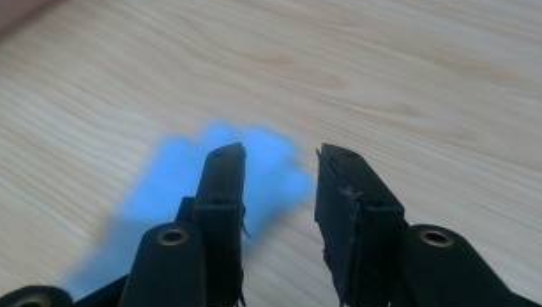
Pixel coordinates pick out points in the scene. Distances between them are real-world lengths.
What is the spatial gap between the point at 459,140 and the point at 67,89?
0.251 meters

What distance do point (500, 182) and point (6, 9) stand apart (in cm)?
34.4

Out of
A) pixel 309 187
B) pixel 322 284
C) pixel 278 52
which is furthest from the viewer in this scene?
pixel 278 52

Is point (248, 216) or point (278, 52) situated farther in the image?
point (278, 52)

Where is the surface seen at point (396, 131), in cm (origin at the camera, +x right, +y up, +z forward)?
(7.6, 1.3, 24.0)

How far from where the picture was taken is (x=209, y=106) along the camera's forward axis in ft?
0.800

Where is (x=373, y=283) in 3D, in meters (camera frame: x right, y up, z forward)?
(0.021, -0.027, 0.080)

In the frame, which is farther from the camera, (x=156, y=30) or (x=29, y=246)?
(x=156, y=30)

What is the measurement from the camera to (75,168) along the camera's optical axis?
0.695 feet

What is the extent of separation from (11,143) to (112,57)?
0.293 feet

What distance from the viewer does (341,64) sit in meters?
0.273

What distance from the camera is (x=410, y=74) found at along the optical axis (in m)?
0.270

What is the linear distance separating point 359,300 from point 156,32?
10.18 inches

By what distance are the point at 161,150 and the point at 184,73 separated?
6.6 cm

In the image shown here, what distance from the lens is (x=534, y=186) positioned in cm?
22.3

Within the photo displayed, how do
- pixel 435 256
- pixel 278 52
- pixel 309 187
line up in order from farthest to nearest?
pixel 278 52 > pixel 309 187 > pixel 435 256

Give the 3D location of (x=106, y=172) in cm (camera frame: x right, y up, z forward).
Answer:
(-9.4, -1.1, 21.2)

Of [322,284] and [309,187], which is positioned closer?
[322,284]

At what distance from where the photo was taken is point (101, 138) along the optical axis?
8.87 inches

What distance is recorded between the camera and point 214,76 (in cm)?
26.0

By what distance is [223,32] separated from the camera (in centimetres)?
28.7

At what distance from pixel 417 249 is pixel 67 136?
0.217 metres

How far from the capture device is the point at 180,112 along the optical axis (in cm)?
24.0
